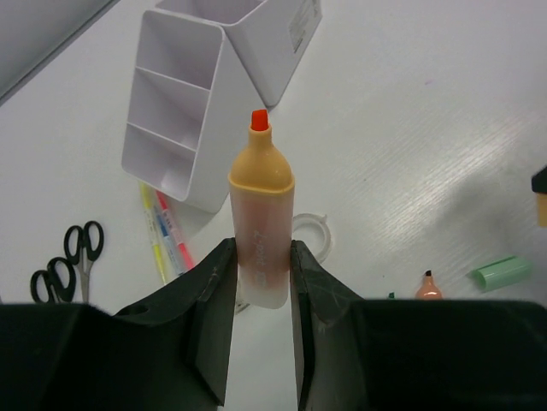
Query: Please tell me the depth of the spot at pixel (375, 195) as seen from the camera.
Result: 341 mm
Query: The spot at pixel (201, 95) is how far from the camera?
Result: 300 mm
Query: Say which is more distant from the camera: the spot at pixel (150, 191) or the spot at pixel (256, 170).
Result: The spot at pixel (150, 191)
Query: what depth is the spot at pixel (181, 151) at
Result: 350 mm
